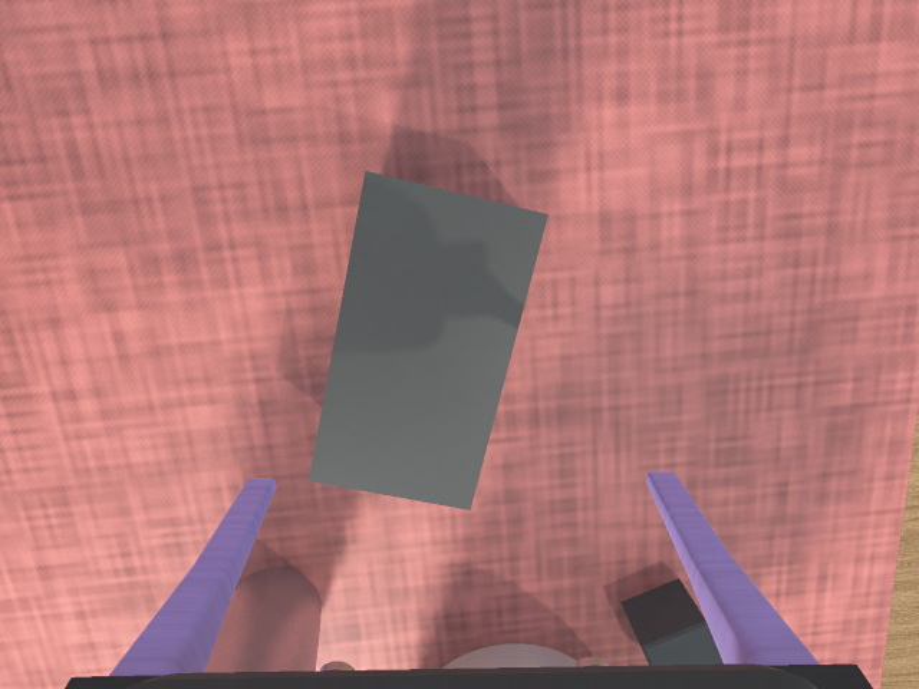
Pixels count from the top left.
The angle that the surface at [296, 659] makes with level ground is 87 degrees.
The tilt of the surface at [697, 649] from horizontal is 0 degrees.
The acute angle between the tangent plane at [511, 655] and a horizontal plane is 72 degrees.
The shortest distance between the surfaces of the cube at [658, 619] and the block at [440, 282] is 0.118 m.
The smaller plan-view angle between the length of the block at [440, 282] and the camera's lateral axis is 77 degrees.
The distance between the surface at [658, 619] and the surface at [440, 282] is 0.197 m.
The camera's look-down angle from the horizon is 75 degrees.
